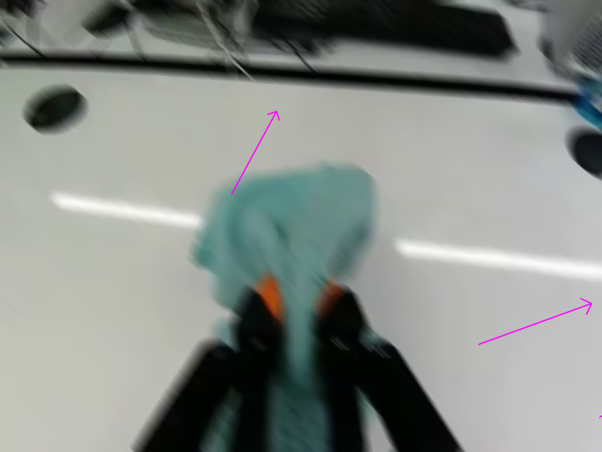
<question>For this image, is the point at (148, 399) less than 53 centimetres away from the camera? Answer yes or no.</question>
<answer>yes</answer>
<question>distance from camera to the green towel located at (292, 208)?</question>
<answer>The distance from the camera to the green towel located at (292, 208) is 14.9 centimetres.</answer>
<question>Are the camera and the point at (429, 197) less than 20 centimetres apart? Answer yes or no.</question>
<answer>no</answer>
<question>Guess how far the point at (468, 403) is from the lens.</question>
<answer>From the lens, the point at (468, 403) is about 25.9 centimetres away.</answer>
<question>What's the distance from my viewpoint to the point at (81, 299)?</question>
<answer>The camera sees the point at (81, 299) at a depth of 29.8 centimetres.</answer>
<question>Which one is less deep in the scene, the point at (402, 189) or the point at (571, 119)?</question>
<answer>In this photo, of the point at (402, 189) and the point at (571, 119), the one closer to the camera is the point at (402, 189).</answer>
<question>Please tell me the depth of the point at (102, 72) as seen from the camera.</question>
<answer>The depth at the point at (102, 72) is 44.9 centimetres.</answer>
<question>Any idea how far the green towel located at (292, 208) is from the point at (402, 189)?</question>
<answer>In the real scene, the green towel located at (292, 208) and the point at (402, 189) are separated by 25.6 centimetres, point to point.</answer>
